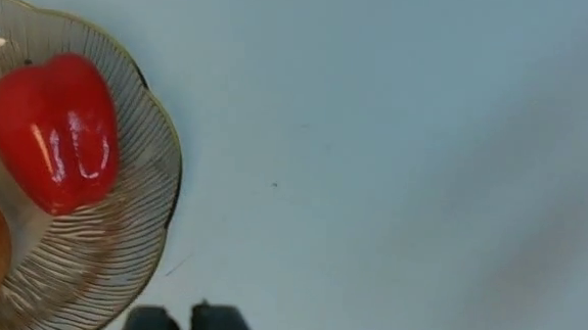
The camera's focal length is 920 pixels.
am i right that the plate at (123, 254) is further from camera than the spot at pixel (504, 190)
No

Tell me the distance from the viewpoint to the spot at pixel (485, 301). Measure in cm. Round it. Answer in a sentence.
From where the picture was taken, the spot at pixel (485, 301) is about 61 cm away.

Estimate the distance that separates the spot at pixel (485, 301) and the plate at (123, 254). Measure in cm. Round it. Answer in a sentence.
The distance from the spot at pixel (485, 301) to the plate at (123, 254) is 23 cm.

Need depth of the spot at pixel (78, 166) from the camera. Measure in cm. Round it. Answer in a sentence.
The spot at pixel (78, 166) lies at roughly 51 cm from the camera.

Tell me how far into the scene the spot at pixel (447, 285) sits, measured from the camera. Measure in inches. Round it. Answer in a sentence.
From where the picture was taken, the spot at pixel (447, 285) is about 24 in away.

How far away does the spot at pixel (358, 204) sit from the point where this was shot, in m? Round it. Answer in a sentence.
Seen from the camera, the spot at pixel (358, 204) lies at a depth of 0.62 m.

